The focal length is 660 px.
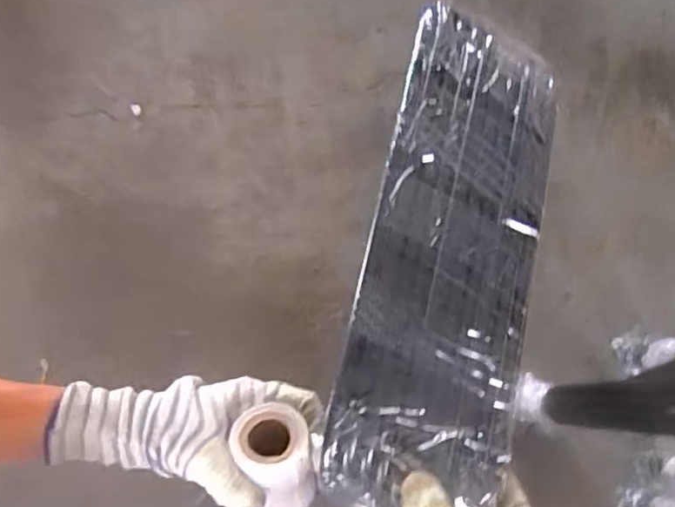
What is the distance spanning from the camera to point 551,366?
1.16m

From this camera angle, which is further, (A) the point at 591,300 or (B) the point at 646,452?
(A) the point at 591,300

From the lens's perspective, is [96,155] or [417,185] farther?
[96,155]

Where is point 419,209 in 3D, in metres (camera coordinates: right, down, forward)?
(0.049, -0.024, 0.388)

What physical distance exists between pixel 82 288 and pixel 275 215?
382mm

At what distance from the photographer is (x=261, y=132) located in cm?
140.9

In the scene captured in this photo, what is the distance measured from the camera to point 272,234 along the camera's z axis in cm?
134.1

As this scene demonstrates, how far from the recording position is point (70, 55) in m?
1.54

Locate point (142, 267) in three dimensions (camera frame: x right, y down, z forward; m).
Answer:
(-0.361, 0.036, 1.320)

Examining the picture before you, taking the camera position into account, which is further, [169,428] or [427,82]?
[427,82]

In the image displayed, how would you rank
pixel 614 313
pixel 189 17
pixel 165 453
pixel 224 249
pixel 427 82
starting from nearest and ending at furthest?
pixel 165 453 < pixel 427 82 < pixel 614 313 < pixel 224 249 < pixel 189 17

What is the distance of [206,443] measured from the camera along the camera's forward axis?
14.61 inches

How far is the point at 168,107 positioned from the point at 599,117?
0.87 meters

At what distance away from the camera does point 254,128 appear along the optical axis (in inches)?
55.58

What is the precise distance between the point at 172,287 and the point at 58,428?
0.94 m

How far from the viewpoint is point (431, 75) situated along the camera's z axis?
1.369 feet

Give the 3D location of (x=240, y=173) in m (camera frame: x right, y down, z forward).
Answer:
(-0.186, -0.152, 1.412)

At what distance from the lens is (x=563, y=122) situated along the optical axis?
1.33m

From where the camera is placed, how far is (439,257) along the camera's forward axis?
0.38 metres

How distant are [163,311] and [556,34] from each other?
94.2 centimetres

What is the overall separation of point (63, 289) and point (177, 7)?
62.2 cm

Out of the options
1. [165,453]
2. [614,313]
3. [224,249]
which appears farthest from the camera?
[224,249]

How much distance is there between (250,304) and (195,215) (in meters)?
0.21
